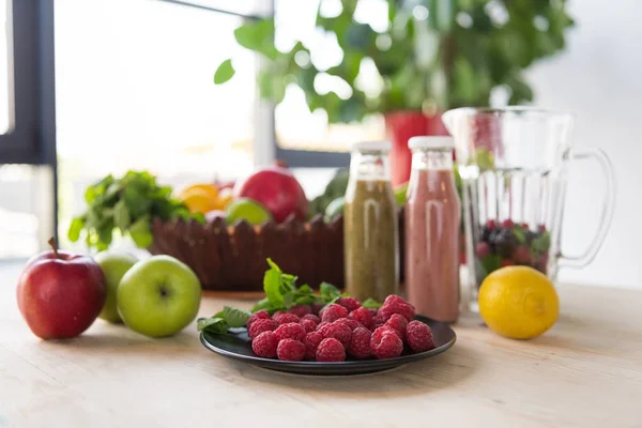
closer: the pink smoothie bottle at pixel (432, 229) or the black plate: The black plate
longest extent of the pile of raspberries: 14.6 centimetres
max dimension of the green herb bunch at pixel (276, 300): 16.6 centimetres
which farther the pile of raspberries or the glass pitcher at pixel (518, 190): The glass pitcher
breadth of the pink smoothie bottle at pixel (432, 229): 5.3 centimetres
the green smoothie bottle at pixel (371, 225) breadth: 5.5 centimetres
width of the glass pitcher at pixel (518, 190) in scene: 16.4 centimetres
